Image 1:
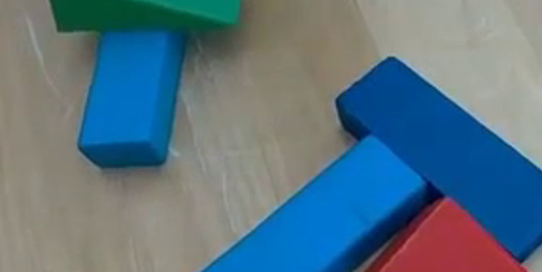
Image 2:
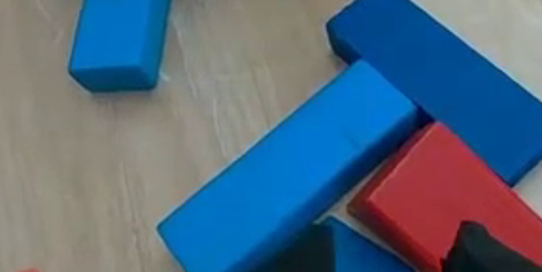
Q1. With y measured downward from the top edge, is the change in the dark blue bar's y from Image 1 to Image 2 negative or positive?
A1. Negative.

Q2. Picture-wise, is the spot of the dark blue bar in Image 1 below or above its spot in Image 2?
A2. Below.

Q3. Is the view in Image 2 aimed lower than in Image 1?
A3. Yes.

